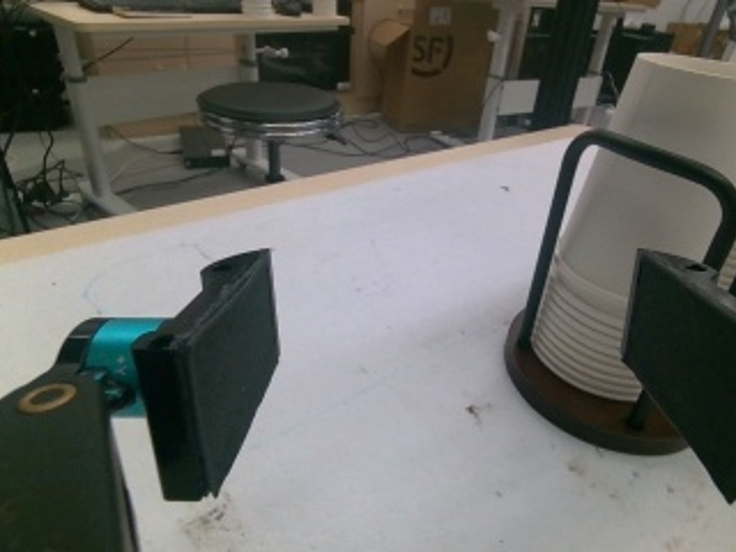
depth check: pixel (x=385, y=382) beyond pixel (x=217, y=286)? yes
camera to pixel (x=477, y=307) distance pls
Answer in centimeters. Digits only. 30.3
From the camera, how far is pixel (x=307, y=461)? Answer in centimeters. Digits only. 20.6
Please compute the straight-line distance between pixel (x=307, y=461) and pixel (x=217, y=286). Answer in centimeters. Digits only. 14.1
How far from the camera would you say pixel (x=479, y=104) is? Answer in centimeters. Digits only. 270.3
